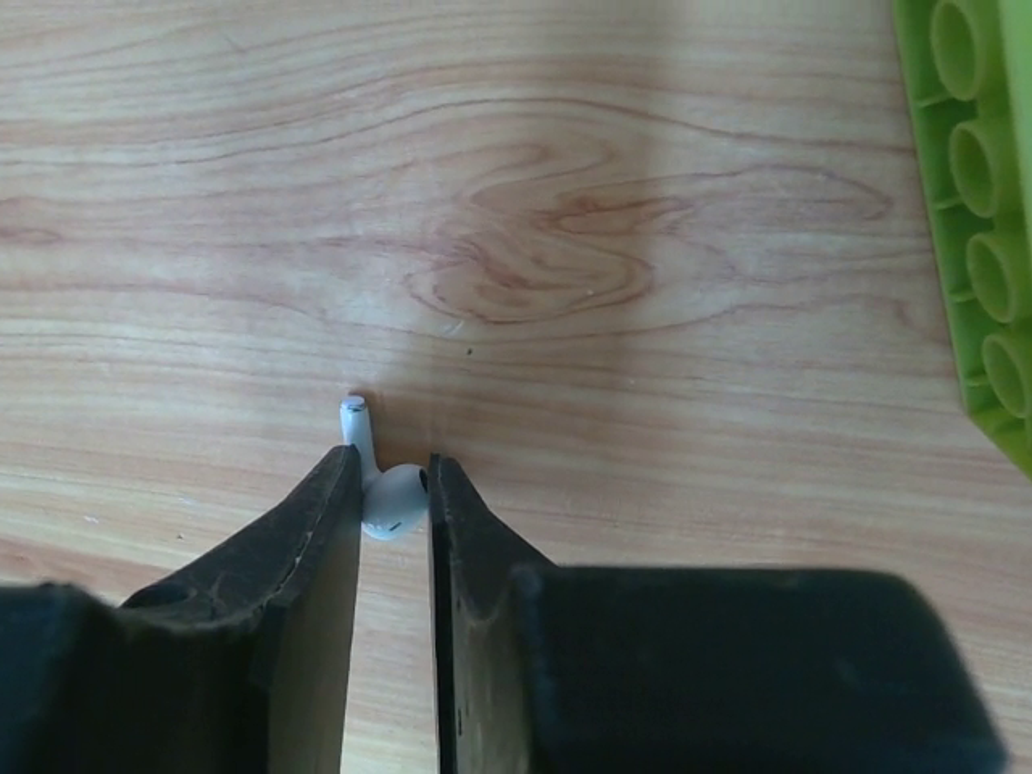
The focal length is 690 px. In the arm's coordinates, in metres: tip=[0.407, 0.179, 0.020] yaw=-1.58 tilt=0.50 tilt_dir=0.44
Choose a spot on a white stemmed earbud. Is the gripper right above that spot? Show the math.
White stemmed earbud: pixel (397, 487)
Where the gripper would land: (394, 466)
Offset right in the image ≈ 0.001 m
Offset up in the image ≈ -0.004 m
Image right, in the arm's axes = (cos(yaw), sin(yaw)) = (cos(-1.58), sin(-1.58)) = (-0.009, -1.000)
Image up, in the arm's axes = (-sin(yaw), cos(yaw)) = (1.000, -0.009)
Move = offset right * image right + offset up * image up = 0.001 * (-0.009, -1.000) + (-0.004) * (1.000, -0.009) = (-0.004, -0.001) m
Goal = tip + move = (0.407, 0.179) + (-0.004, -0.001) = (0.403, 0.178) m
Distance to move = sqrt((-0.004)^2 + (-0.001)^2) = 0.004 m
Lined up (within 0.02 m)? 0.004 < 0.02, so yes
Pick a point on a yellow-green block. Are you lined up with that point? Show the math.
Yellow-green block: pixel (1005, 57)
Where the gripper would land: (394, 466)
Offset right in the image ≈ 0.083 m
Offset up in the image ≈ 0.079 m
Image right, in the arm's axes = (cos(yaw), sin(yaw)) = (cos(-1.58), sin(-1.58)) = (-0.009, -1.000)
Image up, in the arm's axes = (-sin(yaw), cos(yaw)) = (1.000, -0.009)
Move = offset right * image right + offset up * image up = 0.083 * (-0.009, -1.000) + 0.079 * (1.000, -0.009) = (0.078, -0.084) m
Goal = tip + move = (0.407, 0.179) + (0.078, -0.084) = (0.485, 0.095) m
Distance to move = sqrt(0.078^2 + (-0.084)^2) = 0.115 m
Lined up (within 0.02 m)? 0.115 >= 0.02, so no
